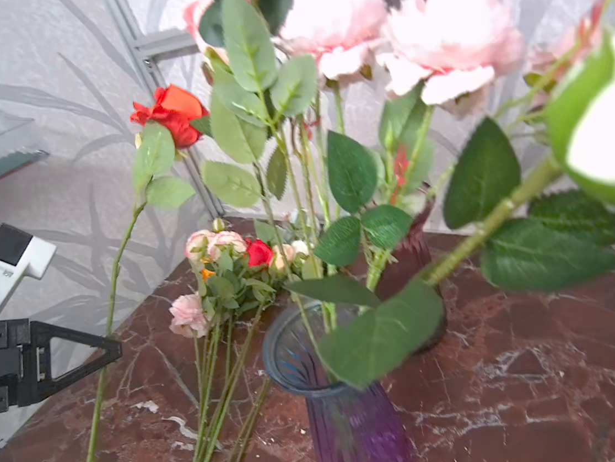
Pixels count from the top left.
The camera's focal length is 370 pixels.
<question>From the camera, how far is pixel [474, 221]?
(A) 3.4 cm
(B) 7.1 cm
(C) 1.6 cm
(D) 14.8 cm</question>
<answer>(D) 14.8 cm</answer>
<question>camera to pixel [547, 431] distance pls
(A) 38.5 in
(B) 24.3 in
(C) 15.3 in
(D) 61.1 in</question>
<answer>(C) 15.3 in</answer>
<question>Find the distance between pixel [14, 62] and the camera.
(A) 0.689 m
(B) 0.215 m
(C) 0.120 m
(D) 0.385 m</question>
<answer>(A) 0.689 m</answer>
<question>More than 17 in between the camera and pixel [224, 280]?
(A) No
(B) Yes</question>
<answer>(B) Yes</answer>
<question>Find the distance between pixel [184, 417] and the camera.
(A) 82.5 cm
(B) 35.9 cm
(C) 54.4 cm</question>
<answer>(C) 54.4 cm</answer>
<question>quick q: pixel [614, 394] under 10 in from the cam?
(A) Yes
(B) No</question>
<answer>(B) No</answer>
